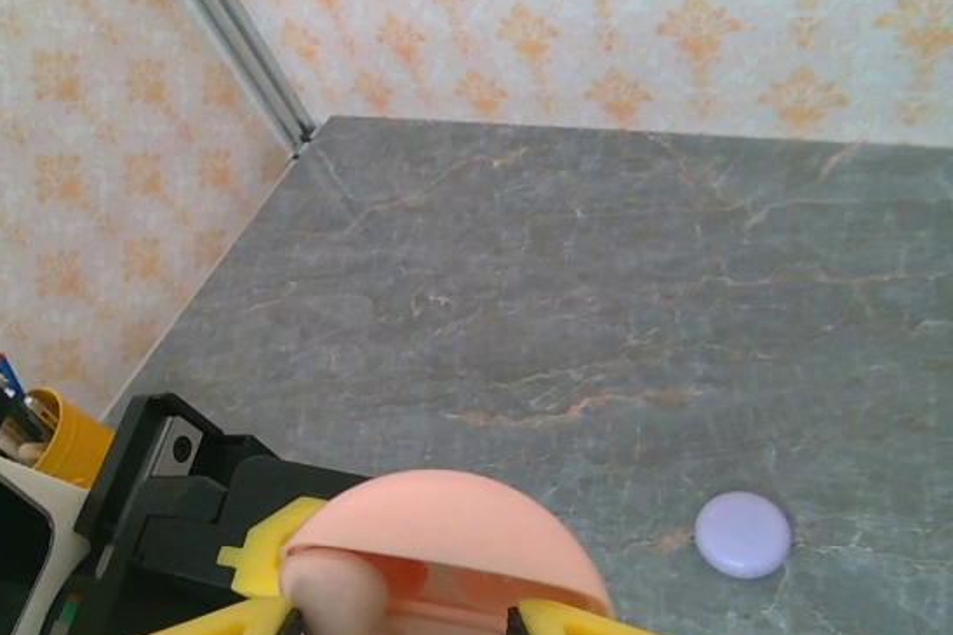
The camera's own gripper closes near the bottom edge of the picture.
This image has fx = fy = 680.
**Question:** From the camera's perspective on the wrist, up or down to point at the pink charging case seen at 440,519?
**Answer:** up

